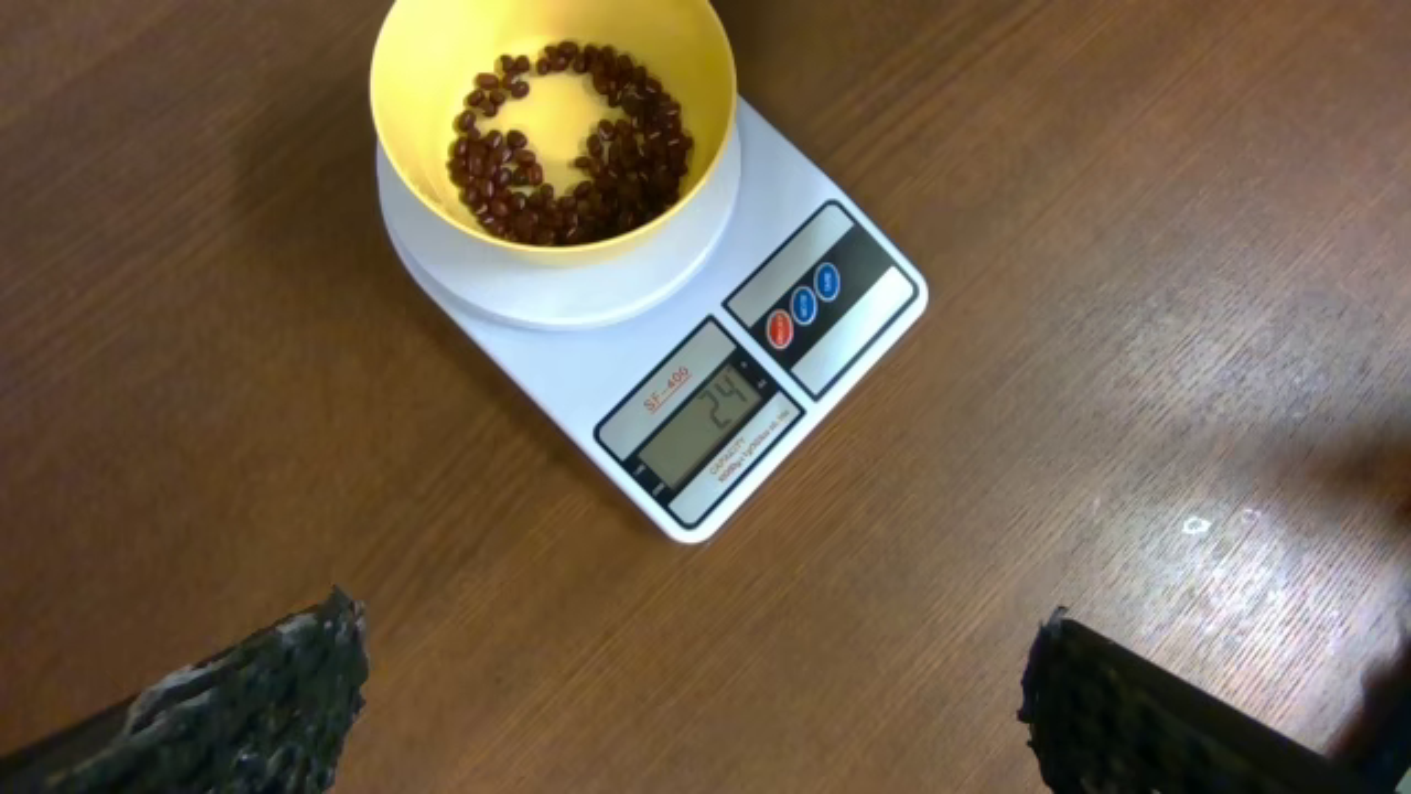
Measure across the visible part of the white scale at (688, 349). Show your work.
Physical span ≈ 15.2 cm
Opposite edges: (511, 379), (767, 123)
Span in pixels = √((767 - 511)² + (379 - 123)²) = 362 px
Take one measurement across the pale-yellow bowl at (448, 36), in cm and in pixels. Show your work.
Physical span ≈ 11.4 cm
Opposite edges: (378, 132), (728, 132)
Span in pixels = 728 - 378 = 350 px
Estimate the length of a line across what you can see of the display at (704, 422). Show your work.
Physical span ≈ 5.1 cm
Opposite edges: (655, 473), (744, 381)
Span in pixels = √((744 - 655)² + (473 - 381)²) = 128 px
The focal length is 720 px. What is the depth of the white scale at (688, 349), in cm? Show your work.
Distance = focal length · physical span / span in pixels = 720 · 15.2 / 362 = 30.2 cm
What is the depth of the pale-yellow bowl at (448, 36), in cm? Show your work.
Distance = focal length · physical span / span in pixels = 720 · 11.4 / 350 = 23.5 cm
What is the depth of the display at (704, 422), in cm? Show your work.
Distance = focal length · physical span / span in pixels = 720 · 5.1 / 128 = 28.7 cm
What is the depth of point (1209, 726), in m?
0.067
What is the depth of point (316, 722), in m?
0.084
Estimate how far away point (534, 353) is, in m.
0.280
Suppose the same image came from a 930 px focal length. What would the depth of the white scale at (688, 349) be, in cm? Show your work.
Distance = focal length · physical span / span in pixels = 930 · 15.2 / 362 = 39.0 cm
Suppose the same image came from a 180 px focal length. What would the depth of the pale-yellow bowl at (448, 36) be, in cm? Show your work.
Distance = focal length · physical span / span in pixels = 180 · 11.4 / 350 = 5.9 cm
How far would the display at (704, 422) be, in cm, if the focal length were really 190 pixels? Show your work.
Distance = focal length · physical span / span in pixels = 190 · 5.1 / 128 = 7.6 cm
